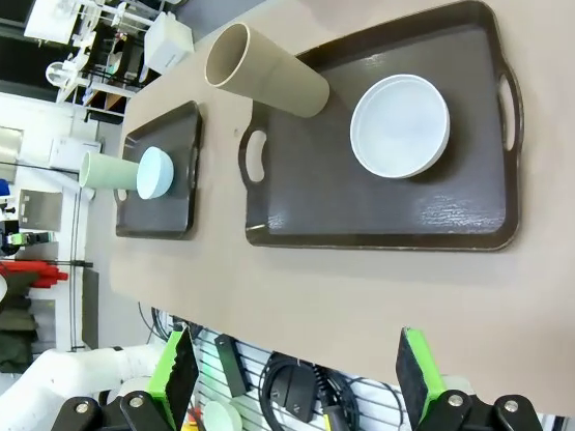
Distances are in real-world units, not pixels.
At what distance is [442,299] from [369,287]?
10.5cm

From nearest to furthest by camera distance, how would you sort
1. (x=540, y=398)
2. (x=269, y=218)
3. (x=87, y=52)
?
1. (x=540, y=398)
2. (x=269, y=218)
3. (x=87, y=52)

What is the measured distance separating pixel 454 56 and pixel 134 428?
0.465m

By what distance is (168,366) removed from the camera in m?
0.109

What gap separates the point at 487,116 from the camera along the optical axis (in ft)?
1.202

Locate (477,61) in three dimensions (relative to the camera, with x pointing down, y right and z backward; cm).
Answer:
(-17.9, 21.8, -37.3)

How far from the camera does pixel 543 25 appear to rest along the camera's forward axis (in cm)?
30.4

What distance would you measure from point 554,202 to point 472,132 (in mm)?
120

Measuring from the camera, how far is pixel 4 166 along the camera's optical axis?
318.8 cm

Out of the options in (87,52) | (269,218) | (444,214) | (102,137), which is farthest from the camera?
(102,137)

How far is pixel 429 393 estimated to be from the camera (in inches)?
3.81

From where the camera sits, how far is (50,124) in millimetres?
3474

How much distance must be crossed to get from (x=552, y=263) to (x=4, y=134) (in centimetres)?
443.2

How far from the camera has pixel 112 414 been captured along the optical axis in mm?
86

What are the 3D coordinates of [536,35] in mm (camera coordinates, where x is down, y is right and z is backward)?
(-198, 270, -313)

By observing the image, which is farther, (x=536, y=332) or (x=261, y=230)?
(x=261, y=230)

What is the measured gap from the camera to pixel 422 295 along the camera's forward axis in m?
0.414

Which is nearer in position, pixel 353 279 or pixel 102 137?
pixel 353 279

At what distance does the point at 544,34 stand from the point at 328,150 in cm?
33.7

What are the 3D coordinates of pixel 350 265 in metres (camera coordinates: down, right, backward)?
(0.066, 0.084, -0.494)

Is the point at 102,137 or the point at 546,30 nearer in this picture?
the point at 546,30

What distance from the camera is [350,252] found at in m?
0.493

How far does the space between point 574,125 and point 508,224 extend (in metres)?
0.126
